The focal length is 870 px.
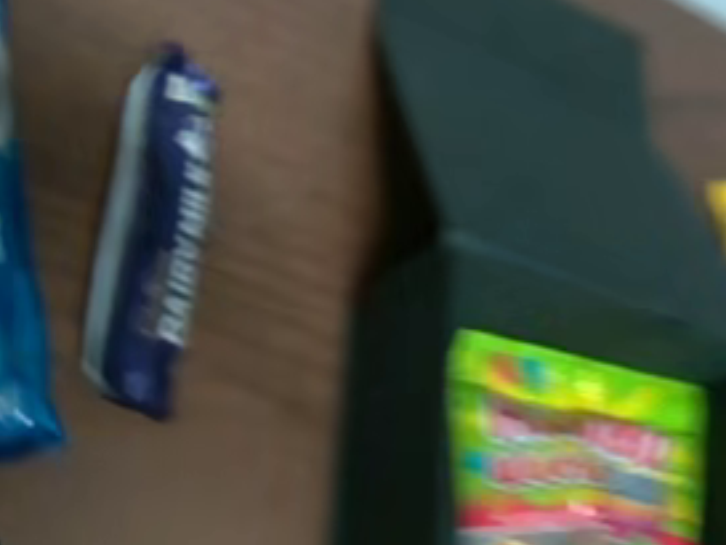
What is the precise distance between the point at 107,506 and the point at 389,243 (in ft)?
0.567

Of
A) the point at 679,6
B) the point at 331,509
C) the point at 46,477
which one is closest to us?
the point at 46,477

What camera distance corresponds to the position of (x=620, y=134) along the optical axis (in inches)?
19.35

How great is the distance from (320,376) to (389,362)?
3.9cm

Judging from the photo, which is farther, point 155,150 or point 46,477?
point 155,150

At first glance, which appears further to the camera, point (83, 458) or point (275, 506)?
point (275, 506)

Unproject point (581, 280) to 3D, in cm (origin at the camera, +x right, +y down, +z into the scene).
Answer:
(8.9, 0.3, 34.8)

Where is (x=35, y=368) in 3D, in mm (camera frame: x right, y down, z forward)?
(-104, 30, 279)

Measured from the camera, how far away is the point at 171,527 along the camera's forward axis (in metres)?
0.317

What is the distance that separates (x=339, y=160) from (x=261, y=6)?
0.275ft

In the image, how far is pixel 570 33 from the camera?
529mm

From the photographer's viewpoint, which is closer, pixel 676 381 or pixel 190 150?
pixel 190 150

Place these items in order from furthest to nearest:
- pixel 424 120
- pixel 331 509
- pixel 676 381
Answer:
pixel 676 381, pixel 424 120, pixel 331 509

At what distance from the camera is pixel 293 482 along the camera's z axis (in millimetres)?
346

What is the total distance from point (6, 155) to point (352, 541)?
18.6 centimetres

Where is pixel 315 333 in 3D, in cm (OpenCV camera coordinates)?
(-2.0, 2.6, 37.3)

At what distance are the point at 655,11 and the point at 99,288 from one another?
43.9 centimetres

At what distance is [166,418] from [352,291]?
0.338ft

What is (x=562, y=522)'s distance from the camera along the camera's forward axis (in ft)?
1.229

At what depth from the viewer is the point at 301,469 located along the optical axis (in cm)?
35.0

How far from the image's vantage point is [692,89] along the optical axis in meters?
0.579

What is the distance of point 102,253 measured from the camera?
331 mm

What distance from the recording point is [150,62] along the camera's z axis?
1.231 ft
